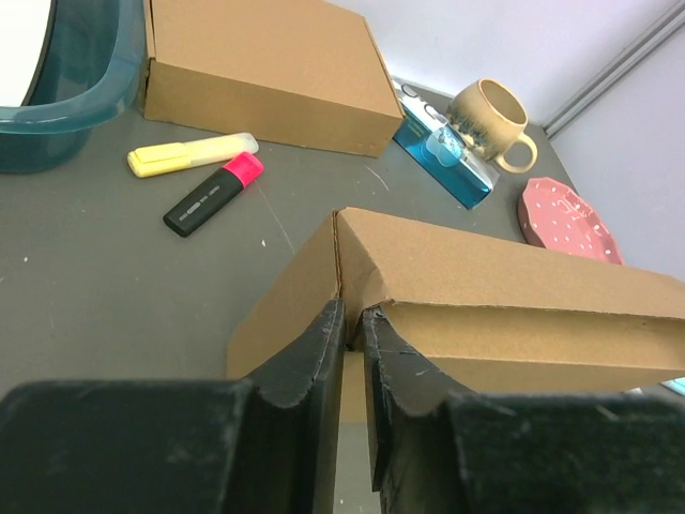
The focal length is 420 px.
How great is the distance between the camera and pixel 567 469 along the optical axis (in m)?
0.030

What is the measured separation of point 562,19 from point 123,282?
70.6 cm

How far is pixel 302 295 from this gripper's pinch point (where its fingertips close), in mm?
41

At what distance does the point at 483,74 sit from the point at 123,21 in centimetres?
56.6

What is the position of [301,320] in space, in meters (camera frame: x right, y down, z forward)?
(-0.020, 0.027, 0.181)

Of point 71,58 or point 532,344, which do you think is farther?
point 71,58

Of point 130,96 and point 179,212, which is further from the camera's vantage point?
point 179,212

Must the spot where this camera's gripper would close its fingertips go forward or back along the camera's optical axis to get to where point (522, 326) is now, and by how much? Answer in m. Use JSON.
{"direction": "forward", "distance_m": 0.053}

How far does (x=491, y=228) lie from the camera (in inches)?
21.46

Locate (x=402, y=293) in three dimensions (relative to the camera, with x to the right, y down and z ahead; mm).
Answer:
(18, 11, 134)

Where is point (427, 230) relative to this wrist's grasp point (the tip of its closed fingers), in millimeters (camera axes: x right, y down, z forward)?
(34, -31, 35)

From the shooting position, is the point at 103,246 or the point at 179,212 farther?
the point at 179,212

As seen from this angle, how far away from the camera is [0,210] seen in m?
0.281

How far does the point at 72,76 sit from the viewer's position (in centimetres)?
35.5

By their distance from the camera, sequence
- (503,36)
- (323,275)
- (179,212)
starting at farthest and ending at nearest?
(503,36) > (179,212) > (323,275)

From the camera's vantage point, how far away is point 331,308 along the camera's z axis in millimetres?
136

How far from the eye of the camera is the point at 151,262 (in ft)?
1.025

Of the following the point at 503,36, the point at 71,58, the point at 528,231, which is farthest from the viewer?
the point at 503,36

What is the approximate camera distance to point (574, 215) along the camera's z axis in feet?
2.129

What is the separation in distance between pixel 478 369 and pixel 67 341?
24.8 cm

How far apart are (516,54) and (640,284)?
552 mm

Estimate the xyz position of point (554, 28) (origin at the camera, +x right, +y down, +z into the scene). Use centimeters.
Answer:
(32.3, -35.8, 64.4)

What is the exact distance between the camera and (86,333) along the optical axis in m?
0.269

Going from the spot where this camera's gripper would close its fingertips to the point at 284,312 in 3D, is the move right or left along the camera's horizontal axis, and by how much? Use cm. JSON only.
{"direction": "left", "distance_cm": 3.2}

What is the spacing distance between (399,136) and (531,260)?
1.191ft

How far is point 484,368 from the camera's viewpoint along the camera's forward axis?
185 millimetres

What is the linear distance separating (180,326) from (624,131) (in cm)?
78.1
